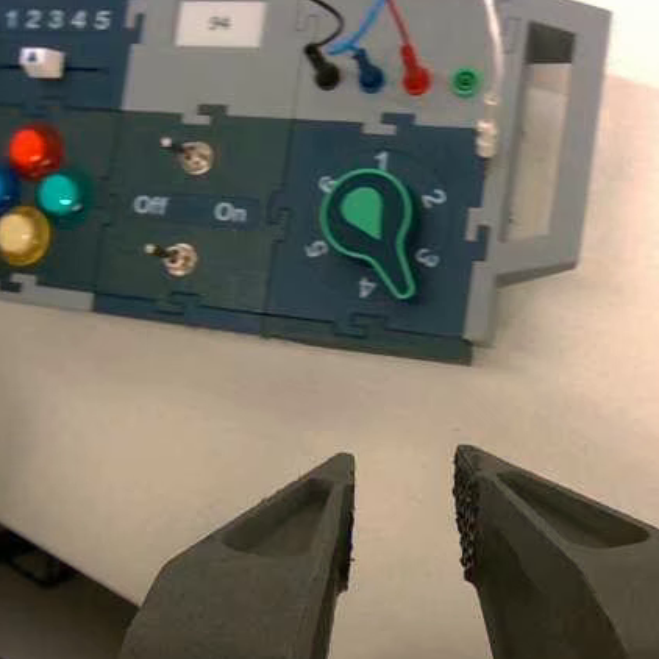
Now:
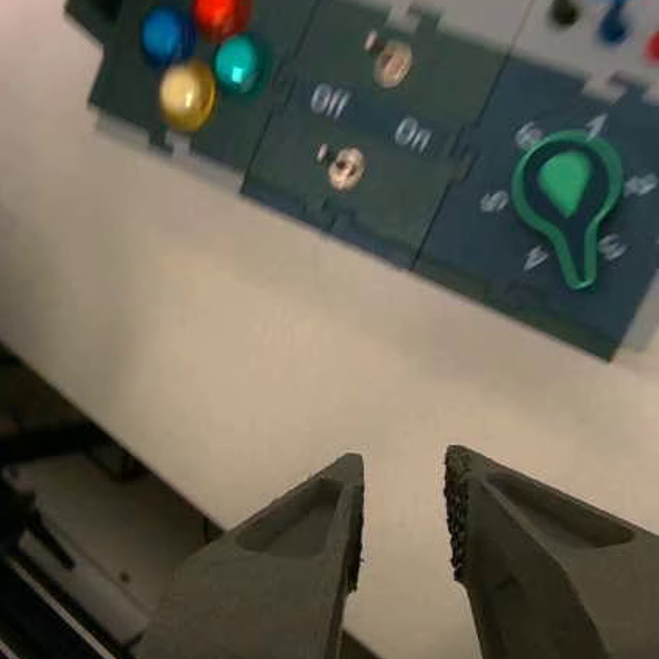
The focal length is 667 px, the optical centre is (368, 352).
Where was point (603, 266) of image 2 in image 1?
[423, 275]
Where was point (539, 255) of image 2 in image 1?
[369, 282]
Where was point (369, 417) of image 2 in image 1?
[259, 464]
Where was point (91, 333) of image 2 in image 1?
out of view
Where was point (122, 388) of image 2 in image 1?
[18, 480]
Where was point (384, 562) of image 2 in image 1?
hidden
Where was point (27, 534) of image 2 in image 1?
out of view
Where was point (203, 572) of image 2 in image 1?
on the gripper
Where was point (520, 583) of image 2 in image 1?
on the gripper
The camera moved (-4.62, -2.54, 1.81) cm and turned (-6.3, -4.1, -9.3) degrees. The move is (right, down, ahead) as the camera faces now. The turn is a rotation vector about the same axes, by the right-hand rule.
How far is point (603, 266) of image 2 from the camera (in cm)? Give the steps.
Match in image 1: (423, 275)
Lens distortion: small
With the camera's turn undone = (423, 275) rotated by (6.3, 4.1, 9.3) degrees = (491, 213)
Parallax in x = 491 − 603 = -112 px
Pixels from centre = 491 − 368 = 123 px
Depth = (focal length × move right − pixels from centre × move ahead) ÷ parallax = (667 × (-4.62) − 123 × 1.81) ÷ (-112) = (-3081.54 − 222.63) ÷ (-112) = -3304.17 ÷ (-112) = 29.5 cm
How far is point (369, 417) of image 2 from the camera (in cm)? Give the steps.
Match in image 1: (259, 464)
Lens distortion: small
With the camera's turn undone = (259, 464) rotated by (6.3, 4.1, 9.3) degrees = (298, 374)
Parallax in x = 298 − 369 = -71 px
Pixels from centre = 298 − 368 = -70 px
Depth = (focal length × move right − pixels from centre × move ahead) ÷ parallax = (667 × (-4.62) − (-70) × 1.81) ÷ (-71) = (-3081.54 − (-126.7)) ÷ (-71) = -2954.84 ÷ (-71) = 41.6 cm
